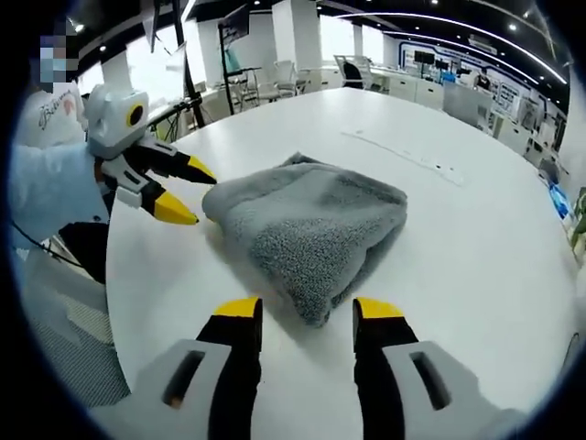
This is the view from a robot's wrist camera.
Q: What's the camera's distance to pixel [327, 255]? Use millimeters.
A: Roughly 132 millimeters from the viewpoint.
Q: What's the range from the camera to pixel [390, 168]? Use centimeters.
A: About 30.3 centimeters from the camera.
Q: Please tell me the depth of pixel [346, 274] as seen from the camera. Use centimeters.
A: It's about 13.3 centimeters away.
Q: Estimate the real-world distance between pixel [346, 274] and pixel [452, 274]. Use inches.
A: Just about 5.5 inches.
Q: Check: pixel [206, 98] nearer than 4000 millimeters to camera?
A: yes
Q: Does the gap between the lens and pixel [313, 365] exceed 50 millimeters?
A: yes
